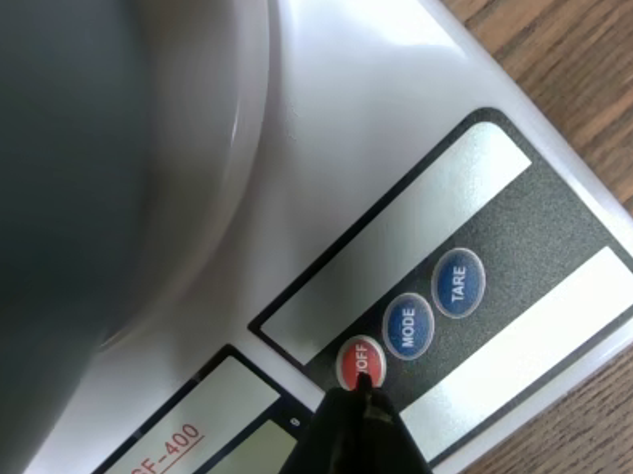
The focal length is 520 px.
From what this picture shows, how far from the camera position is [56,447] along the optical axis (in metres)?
0.131

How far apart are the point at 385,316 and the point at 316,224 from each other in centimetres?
2.5

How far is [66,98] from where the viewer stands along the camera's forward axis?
9.3 centimetres

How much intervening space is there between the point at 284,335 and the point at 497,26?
82mm

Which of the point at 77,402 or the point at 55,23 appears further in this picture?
the point at 77,402

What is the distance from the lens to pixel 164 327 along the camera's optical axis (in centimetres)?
11.6

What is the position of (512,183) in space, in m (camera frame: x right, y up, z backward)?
(0.038, 0.010, -0.098)

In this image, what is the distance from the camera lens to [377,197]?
10.2 centimetres

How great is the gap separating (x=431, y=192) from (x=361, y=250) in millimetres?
18

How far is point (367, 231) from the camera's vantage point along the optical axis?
104 mm

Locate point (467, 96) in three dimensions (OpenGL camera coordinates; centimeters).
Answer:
(2.8, 2.6, -9.5)

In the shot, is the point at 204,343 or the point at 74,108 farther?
the point at 204,343

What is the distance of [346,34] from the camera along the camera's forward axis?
9.5 cm

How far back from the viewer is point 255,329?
11.4cm

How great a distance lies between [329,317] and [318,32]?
0.187ft

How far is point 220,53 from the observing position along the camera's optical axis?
0.097 m
